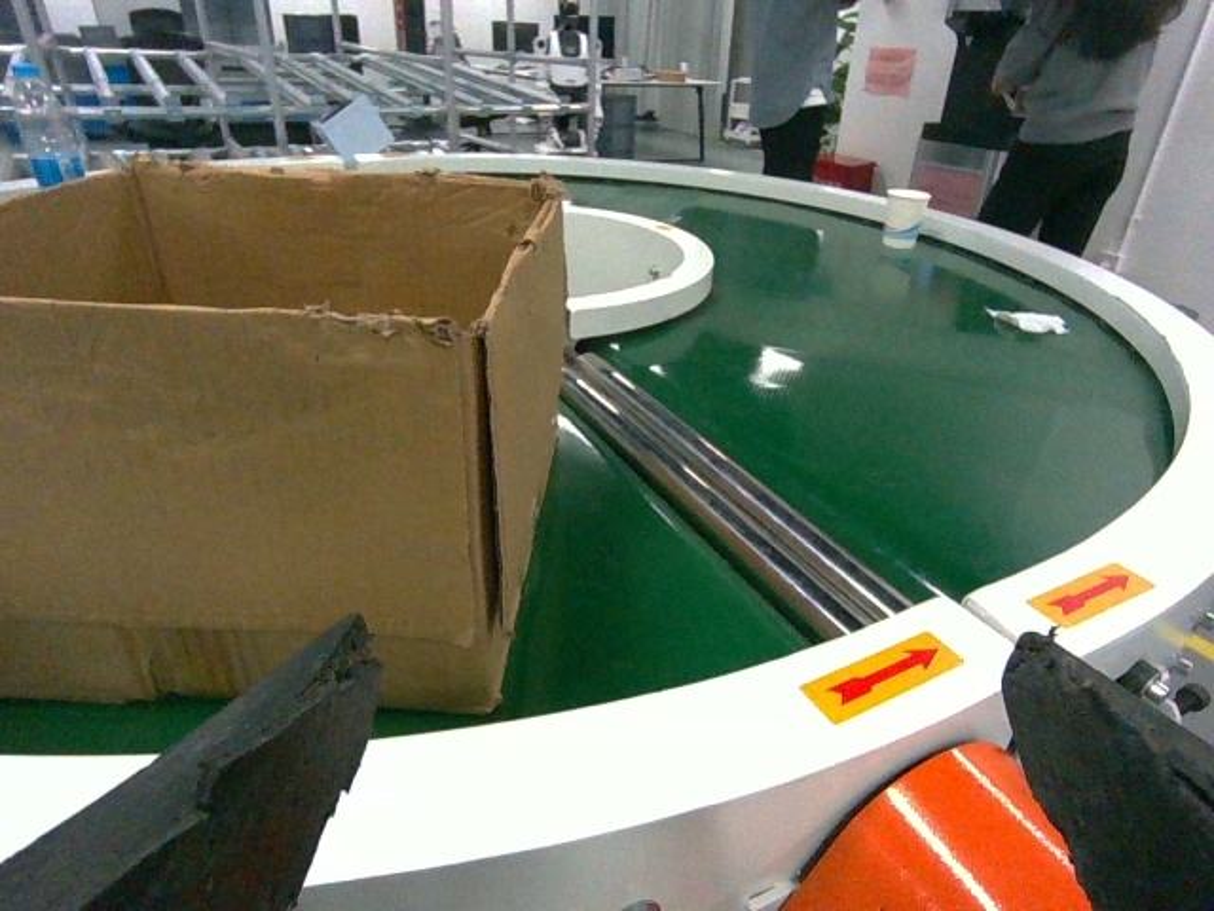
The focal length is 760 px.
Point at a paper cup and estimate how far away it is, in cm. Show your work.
Position in the image: (905, 215)
Edge pixels: (904, 246), (909, 190)
Size in pixels = sqrt((909 - 904)**2 + (246 - 190)**2) = 56 px
True size ~ 8.6 cm
Depth = focal length * true size / size in pixels = 760 * 8.6 / 56 = 116.7 cm
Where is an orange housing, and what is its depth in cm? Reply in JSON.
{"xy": [949, 836], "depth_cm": 28.6}
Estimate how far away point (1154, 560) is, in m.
0.417
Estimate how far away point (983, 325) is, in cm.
93.7
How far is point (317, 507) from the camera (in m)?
0.297
